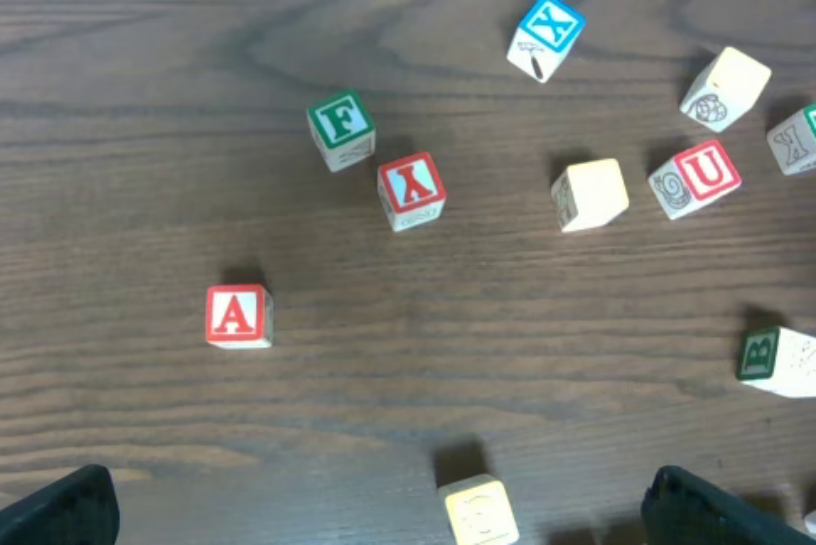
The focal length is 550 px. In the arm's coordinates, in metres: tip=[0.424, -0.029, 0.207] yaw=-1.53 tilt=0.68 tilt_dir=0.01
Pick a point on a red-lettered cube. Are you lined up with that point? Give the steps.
Red-lettered cube: pixel (240, 323)
Spot straight below the gripper: (362, 450)
Offset right in the image ≈ -0.064 m
Offset up in the image ≈ 0.066 m
Image right, in the arm's axes = (cos(yaw), sin(yaw)) = (cos(-1.53), sin(-1.53)) = (0.041, -0.999)
Image up, in the arm's axes = (-sin(yaw), cos(yaw)) = (0.999, 0.041)
Move = offset right × image right + offset up × image up = -0.064 × (0.041, -0.999) + 0.066 × (0.999, 0.041) = (0.063, 0.067) m
Target = tip + move = (0.424, -0.029) + (0.063, 0.067) = (0.487, 0.038) m
Distance to move = √(0.063² + 0.067²) = 0.092 m
Lined up (within 0.02 m)? 0.092 ≥ 0.02, so no
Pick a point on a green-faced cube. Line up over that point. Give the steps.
Green-faced cube: pixel (341, 120)
Spot straight below the gripper: (362, 450)
Offset right in the image ≈ -0.015 m
Offset up in the image ≈ 0.181 m
Image right, in the arm's axes = (cos(yaw), sin(yaw)) = (cos(-1.53), sin(-1.53)) = (0.041, -0.999)
Image up, in the arm's axes = (-sin(yaw), cos(yaw)) = (0.999, 0.041)
Move = offset right × image right + offset up × image up = -0.015 × (0.041, -0.999) + 0.181 × (0.999, 0.041) = (0.180, 0.022) m
Target = tip + move = (0.424, -0.029) + (0.180, 0.022) = (0.604, -0.007) m
Distance to move = √(0.180² + 0.022²) = 0.181 m
Already lined up (within 0.02 m)? 0.181 ≥ 0.02, so no
